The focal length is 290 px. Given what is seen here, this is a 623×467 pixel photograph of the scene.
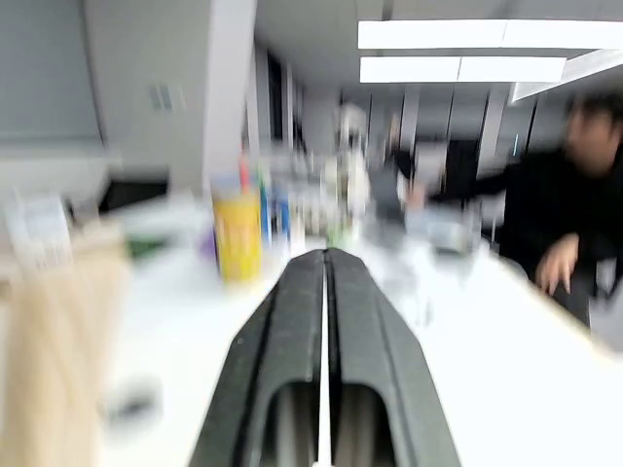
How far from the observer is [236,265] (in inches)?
20.43

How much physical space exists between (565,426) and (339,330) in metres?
0.405

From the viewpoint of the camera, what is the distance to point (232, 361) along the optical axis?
0.059 meters

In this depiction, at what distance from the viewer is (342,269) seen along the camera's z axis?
0.079 m

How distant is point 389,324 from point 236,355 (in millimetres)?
33

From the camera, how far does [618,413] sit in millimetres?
328

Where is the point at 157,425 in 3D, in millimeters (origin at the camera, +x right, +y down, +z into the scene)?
(-167, 188, 314)

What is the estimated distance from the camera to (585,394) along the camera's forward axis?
1.178 ft

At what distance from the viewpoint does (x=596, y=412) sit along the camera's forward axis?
1.088 feet

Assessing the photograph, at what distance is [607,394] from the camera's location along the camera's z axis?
0.358 meters

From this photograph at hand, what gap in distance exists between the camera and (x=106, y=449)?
0.286 metres

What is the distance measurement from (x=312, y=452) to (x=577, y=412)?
17.00 inches

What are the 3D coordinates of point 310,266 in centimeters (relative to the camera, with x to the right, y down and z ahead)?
(-0.1, 0.5, 8.0)

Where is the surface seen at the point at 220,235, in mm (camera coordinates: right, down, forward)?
(-161, -22, 507)

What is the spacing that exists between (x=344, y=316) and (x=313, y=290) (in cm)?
1.0

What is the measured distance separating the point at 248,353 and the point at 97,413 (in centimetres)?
12.7

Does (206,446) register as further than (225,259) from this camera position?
No

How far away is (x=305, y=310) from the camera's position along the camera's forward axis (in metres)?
0.065
